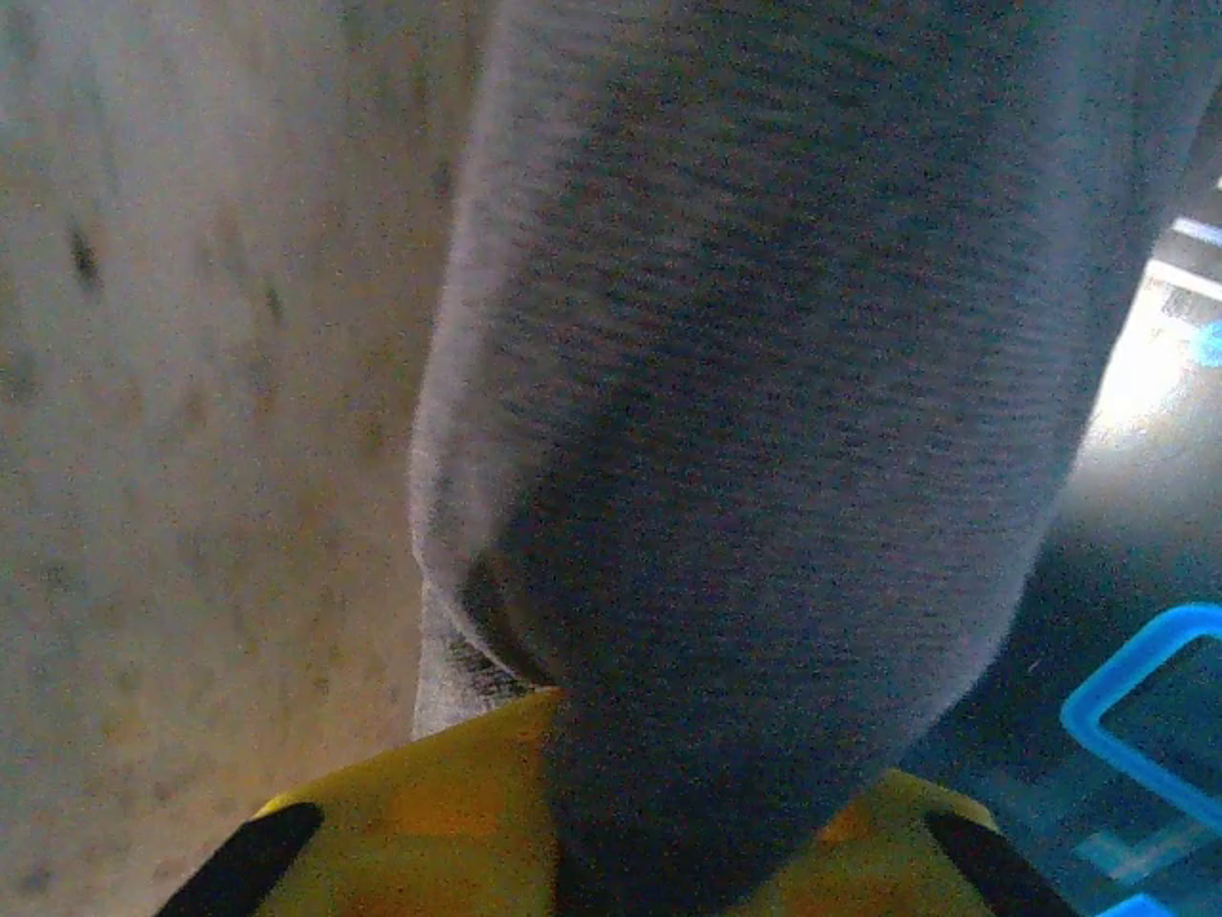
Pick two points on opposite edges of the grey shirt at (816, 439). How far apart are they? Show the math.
Physical size: about 5.7 cm
Edge pixels: (429, 369), (1060, 483)
Size in pixels = sqrt((1060 - 429)^2 + (483 - 369)^2) = 641 px
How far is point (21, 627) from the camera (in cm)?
5.0
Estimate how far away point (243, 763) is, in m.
0.078
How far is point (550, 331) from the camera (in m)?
0.061
